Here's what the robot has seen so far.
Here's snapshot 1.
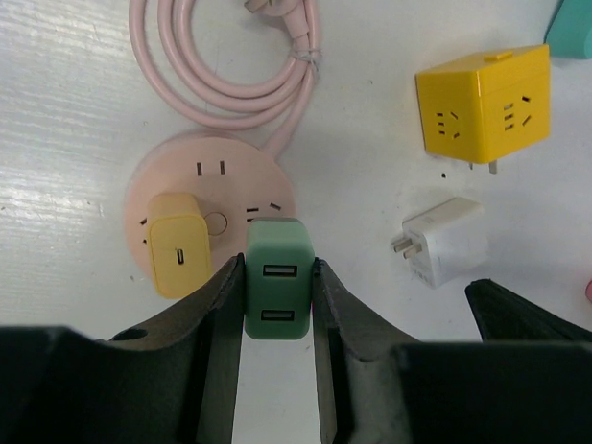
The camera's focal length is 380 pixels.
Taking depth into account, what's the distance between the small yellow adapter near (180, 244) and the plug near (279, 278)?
2.3 inches
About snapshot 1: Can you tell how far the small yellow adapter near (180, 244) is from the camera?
6.8 inches
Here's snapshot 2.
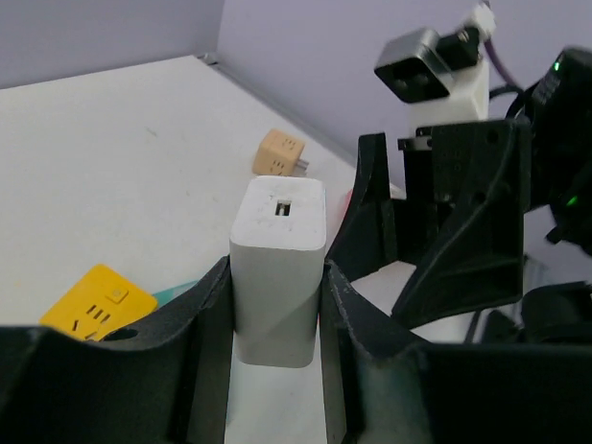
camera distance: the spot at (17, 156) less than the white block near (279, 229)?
no
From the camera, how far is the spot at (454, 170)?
9.2 inches
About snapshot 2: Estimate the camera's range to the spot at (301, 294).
4.8 inches
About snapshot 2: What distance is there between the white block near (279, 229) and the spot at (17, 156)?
18.8 inches
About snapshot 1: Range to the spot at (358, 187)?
10.9 inches
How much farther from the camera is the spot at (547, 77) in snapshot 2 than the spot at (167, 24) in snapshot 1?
1.7 inches
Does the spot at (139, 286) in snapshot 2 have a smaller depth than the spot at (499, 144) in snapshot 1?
no
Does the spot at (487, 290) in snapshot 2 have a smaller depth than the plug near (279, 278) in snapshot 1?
no
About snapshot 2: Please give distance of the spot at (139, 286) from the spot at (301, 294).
12.6 inches
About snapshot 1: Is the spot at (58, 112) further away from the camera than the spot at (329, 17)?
no
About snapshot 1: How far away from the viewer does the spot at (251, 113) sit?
9.3 inches
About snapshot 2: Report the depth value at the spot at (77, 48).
22.6 inches
